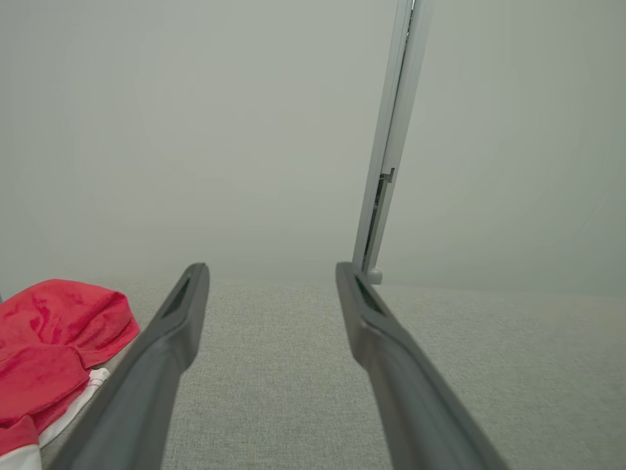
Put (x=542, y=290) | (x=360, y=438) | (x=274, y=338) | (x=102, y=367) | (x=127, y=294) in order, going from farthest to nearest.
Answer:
1. (x=542, y=290)
2. (x=127, y=294)
3. (x=274, y=338)
4. (x=102, y=367)
5. (x=360, y=438)

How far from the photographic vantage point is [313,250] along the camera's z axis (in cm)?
81.7

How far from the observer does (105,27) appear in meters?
0.585

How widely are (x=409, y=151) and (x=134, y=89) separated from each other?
0.608 meters

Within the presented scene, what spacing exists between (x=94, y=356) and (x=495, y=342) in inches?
16.84

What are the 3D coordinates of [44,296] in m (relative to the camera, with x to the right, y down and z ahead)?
(-0.275, 0.063, 0.292)

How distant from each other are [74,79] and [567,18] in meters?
1.020

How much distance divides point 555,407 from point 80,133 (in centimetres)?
88.7

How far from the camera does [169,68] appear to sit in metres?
0.629

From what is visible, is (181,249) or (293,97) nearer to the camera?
(293,97)

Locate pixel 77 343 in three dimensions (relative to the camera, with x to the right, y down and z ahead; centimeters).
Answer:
(-21.3, 9.8, 26.1)

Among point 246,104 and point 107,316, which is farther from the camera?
point 246,104

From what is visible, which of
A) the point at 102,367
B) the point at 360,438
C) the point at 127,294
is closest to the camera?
the point at 360,438

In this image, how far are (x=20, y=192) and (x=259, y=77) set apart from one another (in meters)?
0.611

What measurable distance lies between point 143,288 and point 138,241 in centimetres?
38.4

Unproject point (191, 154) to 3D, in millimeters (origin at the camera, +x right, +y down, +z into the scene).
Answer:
(-271, -180, 694)

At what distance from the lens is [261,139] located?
27.72 inches

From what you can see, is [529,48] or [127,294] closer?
[127,294]

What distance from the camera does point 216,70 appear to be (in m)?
0.642

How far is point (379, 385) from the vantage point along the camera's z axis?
7.2 centimetres

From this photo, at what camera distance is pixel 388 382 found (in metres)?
0.067

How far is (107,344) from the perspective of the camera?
0.961ft

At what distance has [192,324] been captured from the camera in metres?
0.077
